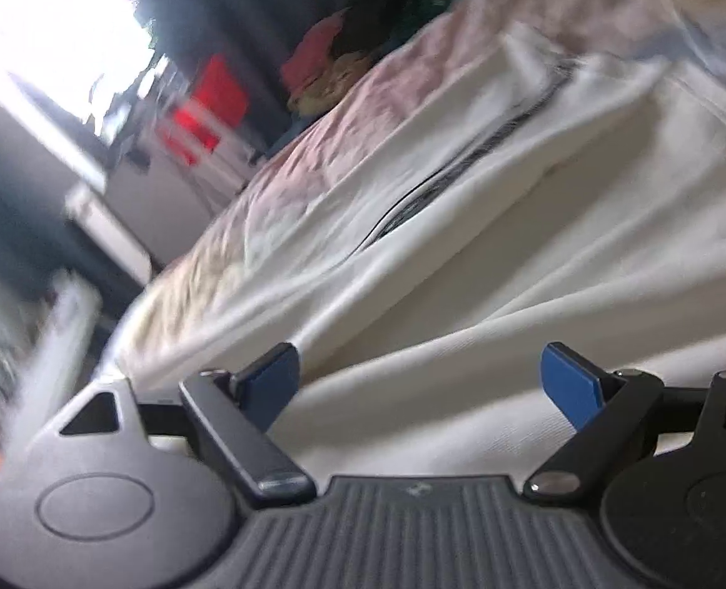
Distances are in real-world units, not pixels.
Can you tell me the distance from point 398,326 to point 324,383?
0.064 meters

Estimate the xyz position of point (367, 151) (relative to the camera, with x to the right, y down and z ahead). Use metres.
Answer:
(0.003, -0.163, 0.515)

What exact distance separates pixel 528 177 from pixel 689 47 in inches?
7.85

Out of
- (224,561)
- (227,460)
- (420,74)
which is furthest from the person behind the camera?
(420,74)

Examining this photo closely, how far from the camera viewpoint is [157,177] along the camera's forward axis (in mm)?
1666

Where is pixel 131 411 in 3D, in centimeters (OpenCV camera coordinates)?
(-4.2, 2.2, 7.6)

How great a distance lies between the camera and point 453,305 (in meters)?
0.299

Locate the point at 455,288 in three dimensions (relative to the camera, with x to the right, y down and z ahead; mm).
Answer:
(60, -4, 299)

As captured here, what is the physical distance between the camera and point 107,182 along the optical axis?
5.555 ft

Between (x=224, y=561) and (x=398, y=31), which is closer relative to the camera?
(x=224, y=561)

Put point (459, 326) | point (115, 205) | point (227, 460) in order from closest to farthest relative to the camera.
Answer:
point (227, 460), point (459, 326), point (115, 205)

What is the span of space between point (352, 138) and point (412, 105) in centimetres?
8.6

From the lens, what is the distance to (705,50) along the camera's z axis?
258mm

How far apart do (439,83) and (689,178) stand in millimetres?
352

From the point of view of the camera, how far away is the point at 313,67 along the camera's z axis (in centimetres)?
121.1

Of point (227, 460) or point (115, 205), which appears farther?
point (115, 205)

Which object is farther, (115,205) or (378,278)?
(115,205)

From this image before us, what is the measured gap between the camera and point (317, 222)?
51.1cm

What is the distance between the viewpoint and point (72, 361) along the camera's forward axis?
4.937 ft

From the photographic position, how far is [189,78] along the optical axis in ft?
3.824

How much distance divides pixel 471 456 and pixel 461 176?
0.241m

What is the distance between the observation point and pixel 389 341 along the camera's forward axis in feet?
1.041

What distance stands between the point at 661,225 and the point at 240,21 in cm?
143.7
